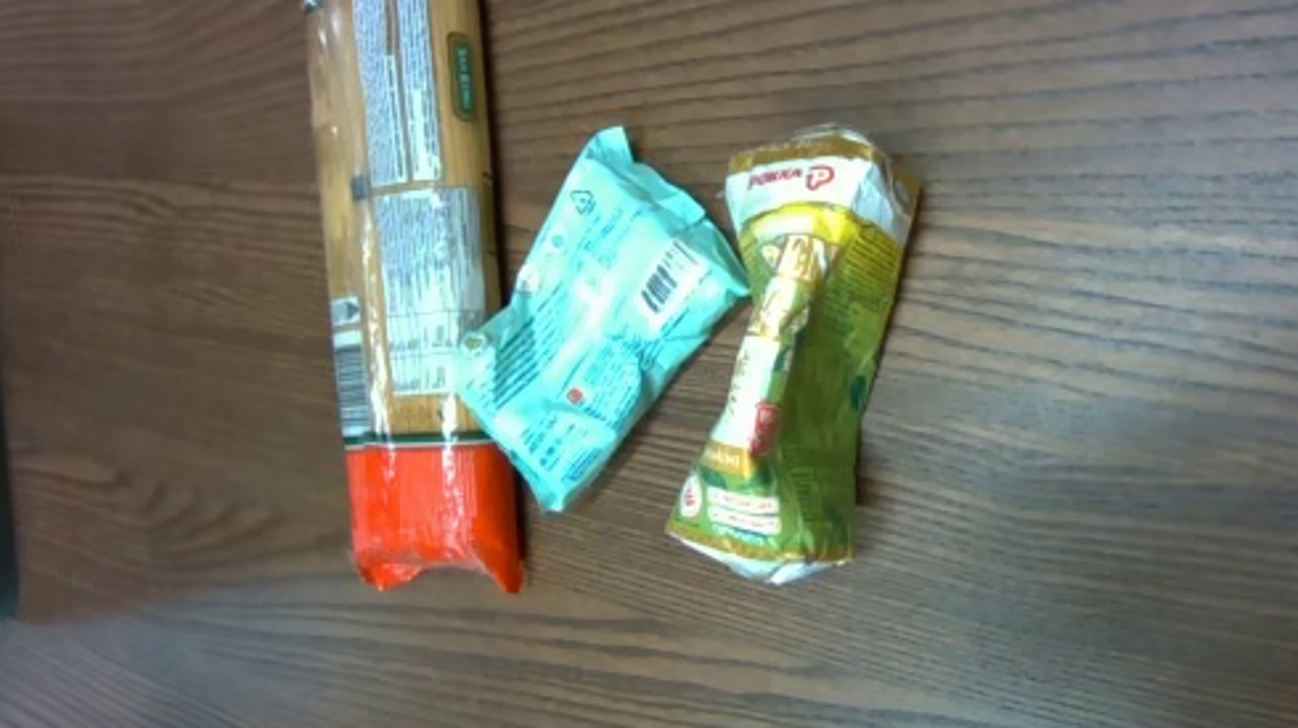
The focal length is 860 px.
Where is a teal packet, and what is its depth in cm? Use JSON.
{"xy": [631, 279], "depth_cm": 30.6}
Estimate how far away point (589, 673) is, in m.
0.364
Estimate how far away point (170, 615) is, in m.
0.485
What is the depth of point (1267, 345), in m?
0.248
